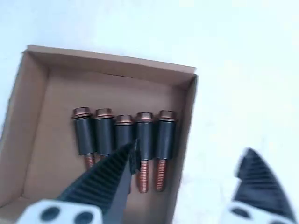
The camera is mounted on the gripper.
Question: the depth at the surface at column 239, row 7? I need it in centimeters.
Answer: 20.7 cm or so.

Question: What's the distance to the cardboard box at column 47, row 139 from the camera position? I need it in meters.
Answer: 0.213 m, roughly.

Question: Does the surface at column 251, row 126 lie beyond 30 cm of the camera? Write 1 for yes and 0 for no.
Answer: 0

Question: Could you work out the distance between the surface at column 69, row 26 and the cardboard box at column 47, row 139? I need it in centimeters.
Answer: Approximately 11.8 cm.

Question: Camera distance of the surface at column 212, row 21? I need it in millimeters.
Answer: It's 208 mm away.

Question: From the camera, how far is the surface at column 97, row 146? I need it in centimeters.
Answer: 19.8 cm.

